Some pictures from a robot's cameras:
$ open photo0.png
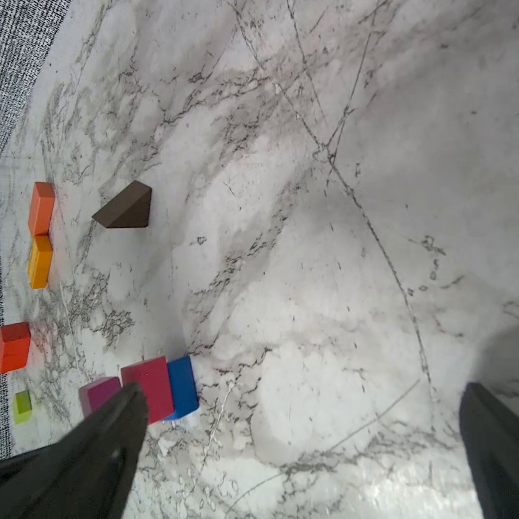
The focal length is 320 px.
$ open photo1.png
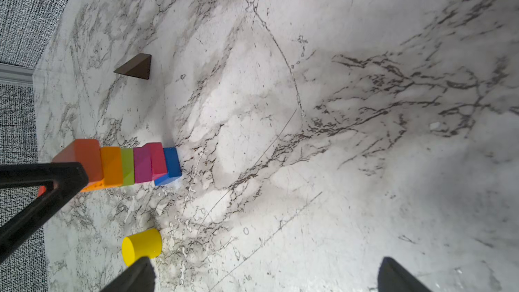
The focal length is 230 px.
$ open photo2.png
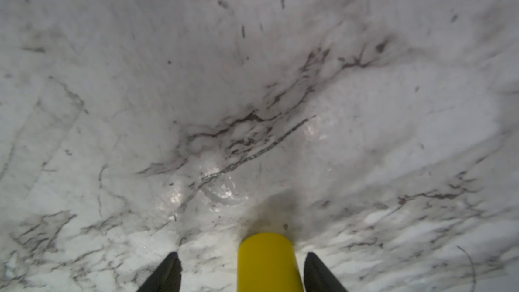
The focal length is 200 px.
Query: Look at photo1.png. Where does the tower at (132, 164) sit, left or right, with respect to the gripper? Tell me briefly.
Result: Hmm, left.
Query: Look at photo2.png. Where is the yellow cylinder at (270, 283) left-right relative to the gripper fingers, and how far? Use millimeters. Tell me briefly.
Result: It's 11 millimeters to the right.
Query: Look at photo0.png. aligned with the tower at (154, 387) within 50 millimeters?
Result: No
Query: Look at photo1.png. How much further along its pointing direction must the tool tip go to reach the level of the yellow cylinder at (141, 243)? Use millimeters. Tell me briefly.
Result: 113 millimeters forward.
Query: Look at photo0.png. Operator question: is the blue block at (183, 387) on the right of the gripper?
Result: No
